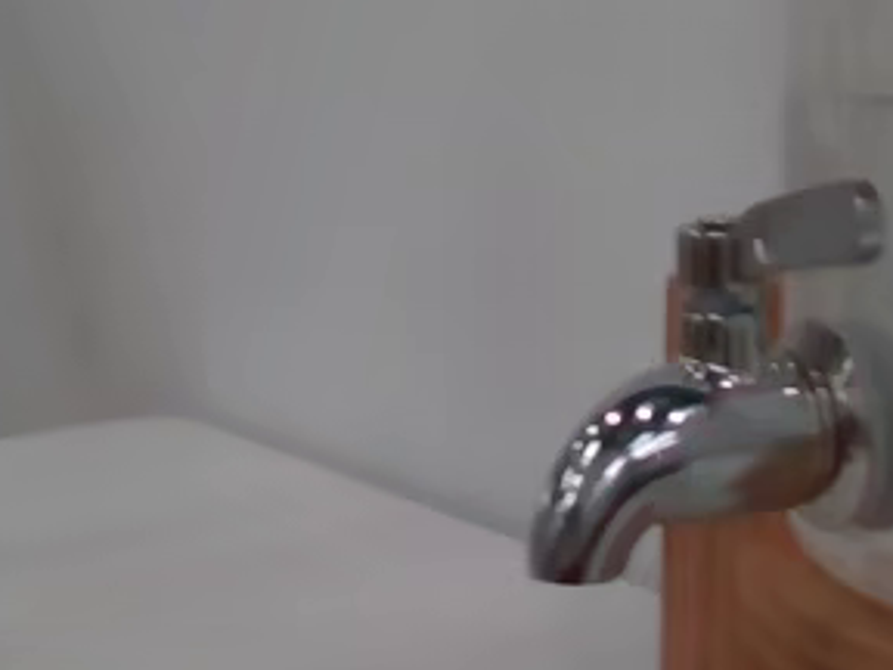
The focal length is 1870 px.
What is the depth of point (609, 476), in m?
0.275
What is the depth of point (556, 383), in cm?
64.5
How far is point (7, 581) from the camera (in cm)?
62.0
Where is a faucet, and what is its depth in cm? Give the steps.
Location: (835, 426)
Edges: (700, 222), (756, 511)
Apparent size = sqrt((756 - 700)**2 + (511 - 222)**2) = 294 px
Actual size ~ 4.4 cm
Depth = focal length * actual size / apparent size = 1870 * 4.4 / 294 = 28.0 cm
